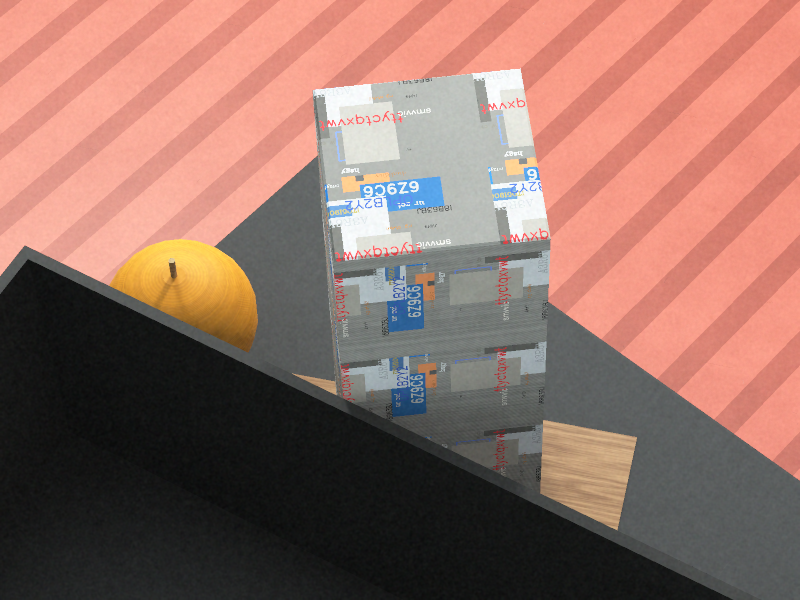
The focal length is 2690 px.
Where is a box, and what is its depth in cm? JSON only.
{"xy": [439, 261], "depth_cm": 85.5}
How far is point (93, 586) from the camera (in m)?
1.009
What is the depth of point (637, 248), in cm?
202.6
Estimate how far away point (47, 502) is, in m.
1.030
